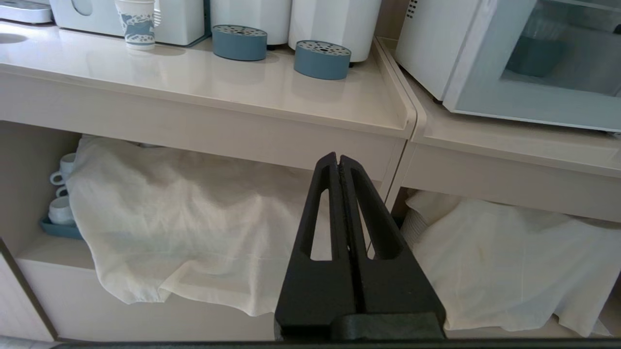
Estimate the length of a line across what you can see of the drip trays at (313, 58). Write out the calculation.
Real size ~ 11.3 cm
Edge pixels: (294, 56), (349, 64)
Size in pixels = sqrt((349 - 294)**2 + (64 - 56)**2) = 56 px
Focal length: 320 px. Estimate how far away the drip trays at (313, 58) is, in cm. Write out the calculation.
Distance = focal length * real size / size in pixels = 320 * 11.3 / 56 = 64.6 cm
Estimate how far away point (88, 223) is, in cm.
76.4
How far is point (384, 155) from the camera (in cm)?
52.4
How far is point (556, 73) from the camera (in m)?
0.718
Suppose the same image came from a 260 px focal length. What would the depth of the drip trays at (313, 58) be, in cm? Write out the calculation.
Distance = focal length * real size / size in pixels = 260 * 11.3 / 56 = 52.5 cm
